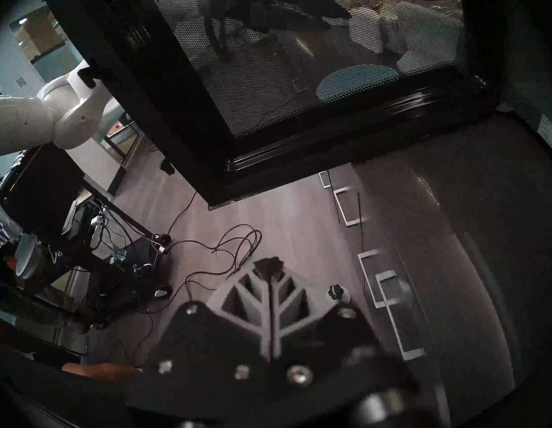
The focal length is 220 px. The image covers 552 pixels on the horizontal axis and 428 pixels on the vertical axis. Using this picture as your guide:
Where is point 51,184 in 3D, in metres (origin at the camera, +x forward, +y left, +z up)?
(0.778, 0.985, 0.121)

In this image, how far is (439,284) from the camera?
168 millimetres

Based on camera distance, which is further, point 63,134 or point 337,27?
point 63,134

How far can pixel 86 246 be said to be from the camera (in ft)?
2.95

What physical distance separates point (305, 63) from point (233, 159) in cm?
12.6

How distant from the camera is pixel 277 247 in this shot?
1244mm

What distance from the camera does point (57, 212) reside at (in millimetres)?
774

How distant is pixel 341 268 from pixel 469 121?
903 mm

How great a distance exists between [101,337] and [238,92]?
181.3 cm

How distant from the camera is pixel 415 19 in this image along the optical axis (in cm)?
15.9

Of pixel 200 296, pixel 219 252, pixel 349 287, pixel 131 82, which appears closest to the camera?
pixel 131 82

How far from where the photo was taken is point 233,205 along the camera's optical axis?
1569 mm

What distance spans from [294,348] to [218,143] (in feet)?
0.73

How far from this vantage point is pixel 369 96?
8.61 inches

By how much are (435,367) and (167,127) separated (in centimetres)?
30.9

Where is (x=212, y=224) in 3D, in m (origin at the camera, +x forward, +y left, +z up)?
(1.535, 0.445, -0.074)

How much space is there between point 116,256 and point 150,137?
157.0cm

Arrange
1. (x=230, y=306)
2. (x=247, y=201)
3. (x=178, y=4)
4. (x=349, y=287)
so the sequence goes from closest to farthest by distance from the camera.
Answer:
(x=230, y=306) < (x=178, y=4) < (x=349, y=287) < (x=247, y=201)

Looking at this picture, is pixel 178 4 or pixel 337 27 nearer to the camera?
pixel 178 4

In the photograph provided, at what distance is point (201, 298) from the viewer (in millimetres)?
1222

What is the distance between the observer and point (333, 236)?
116.9 centimetres

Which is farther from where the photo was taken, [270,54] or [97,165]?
[97,165]

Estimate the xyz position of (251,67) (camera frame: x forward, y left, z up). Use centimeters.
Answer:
(18.4, 2.1, 13.2)
